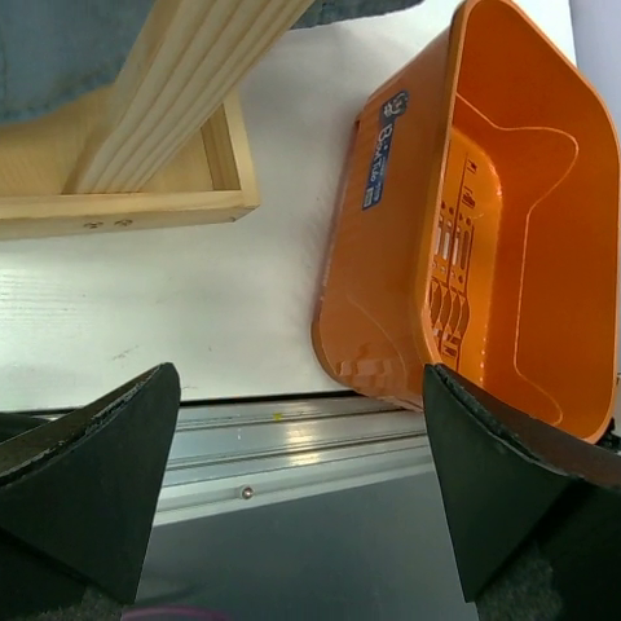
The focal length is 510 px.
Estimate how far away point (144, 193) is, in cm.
36.6
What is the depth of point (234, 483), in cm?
43.3
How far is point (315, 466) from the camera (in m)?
0.481
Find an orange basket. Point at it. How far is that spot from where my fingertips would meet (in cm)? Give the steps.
Where the fingertips would meet: pixel (302, 374), depth ~ 14.9 cm
Orange basket: pixel (475, 245), depth ~ 63.0 cm
Forward = object depth - fingertip depth = 63.0 - 14.9 = 48.1 cm
Right of the fingertips ~ 19.8 cm
Down from the fingertips ~ -10.5 cm
Distance = sqrt(forward**2 + right**2 + down**2) = sqrt(48.1**2 + 19.8**2 + (-10.5)**2) = 53.1 cm
